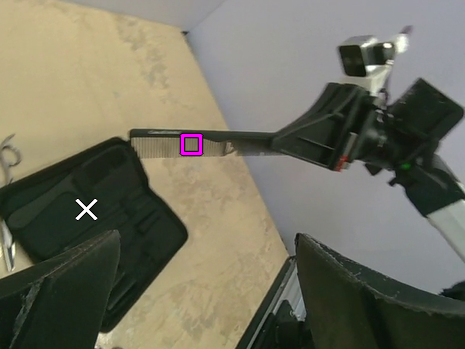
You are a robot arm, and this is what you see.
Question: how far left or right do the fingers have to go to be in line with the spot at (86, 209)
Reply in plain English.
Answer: Measured left/right from the fingertips, the spot at (86, 209) sits 7.0 inches to the left.

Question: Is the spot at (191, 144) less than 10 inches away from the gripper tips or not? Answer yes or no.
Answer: Yes.

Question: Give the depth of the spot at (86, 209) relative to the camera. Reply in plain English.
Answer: The estimated depth of the spot at (86, 209) from the camera is 16.3 inches.

